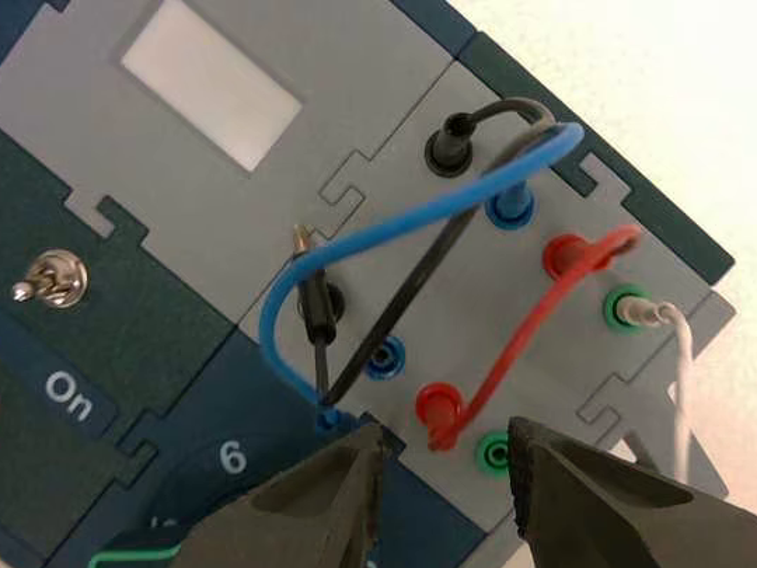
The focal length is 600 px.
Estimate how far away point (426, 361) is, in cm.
17.8
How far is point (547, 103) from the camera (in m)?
0.168
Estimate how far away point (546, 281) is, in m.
0.175
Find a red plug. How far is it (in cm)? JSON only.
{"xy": [439, 399], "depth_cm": 17.7}
